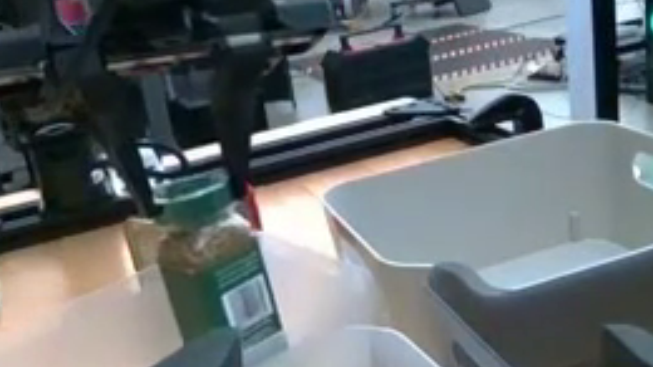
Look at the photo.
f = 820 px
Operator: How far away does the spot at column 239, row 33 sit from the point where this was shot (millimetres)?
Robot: 419 millimetres.
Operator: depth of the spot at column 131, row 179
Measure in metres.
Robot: 0.413 metres.
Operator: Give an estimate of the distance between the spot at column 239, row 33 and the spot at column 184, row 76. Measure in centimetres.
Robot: 4.1 centimetres.
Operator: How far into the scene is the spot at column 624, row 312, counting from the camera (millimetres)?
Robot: 389 millimetres.
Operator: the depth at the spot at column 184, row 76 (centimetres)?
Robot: 43.7 centimetres.
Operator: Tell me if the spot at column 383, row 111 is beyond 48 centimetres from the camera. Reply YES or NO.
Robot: YES.
